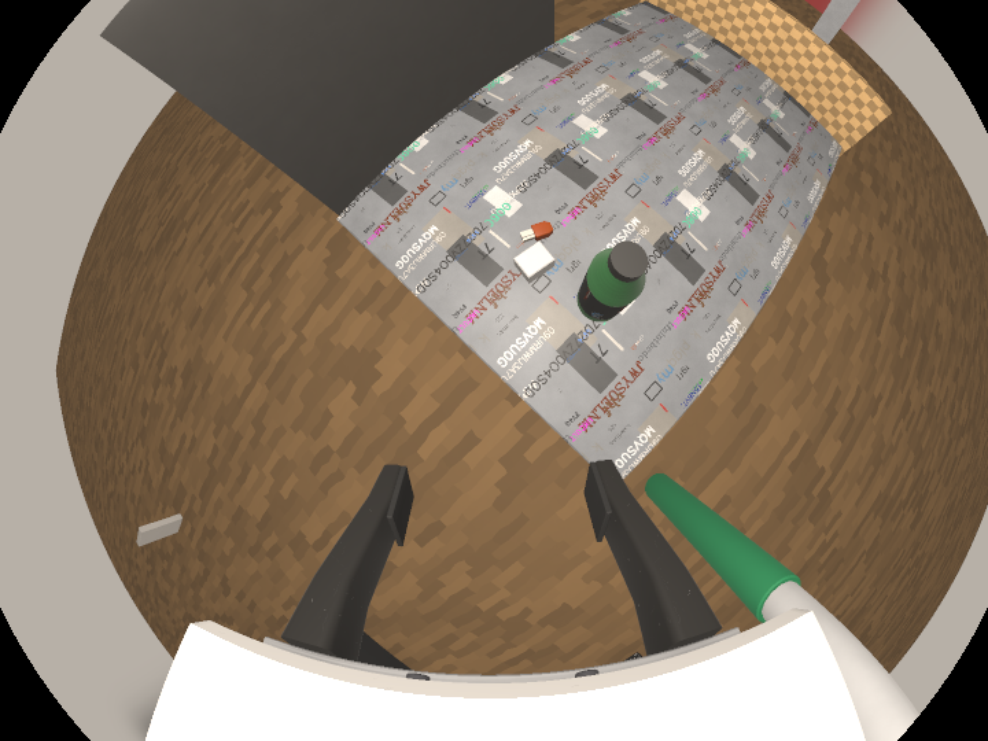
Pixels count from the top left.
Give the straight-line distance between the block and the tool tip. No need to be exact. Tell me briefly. About 28 centimeters straight-line.
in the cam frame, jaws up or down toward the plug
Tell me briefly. Up, in the camera frame.
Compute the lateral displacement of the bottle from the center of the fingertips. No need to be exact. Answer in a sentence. It's 9 centimeters right.
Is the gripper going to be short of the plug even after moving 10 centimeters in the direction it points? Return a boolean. True
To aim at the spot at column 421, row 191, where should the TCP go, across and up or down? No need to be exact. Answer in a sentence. Slide 10 centimeters left and 13 centimeters up.
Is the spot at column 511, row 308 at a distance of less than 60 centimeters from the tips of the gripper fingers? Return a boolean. True
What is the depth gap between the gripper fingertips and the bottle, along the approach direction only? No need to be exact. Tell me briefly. About 16 centimeters, forward only.
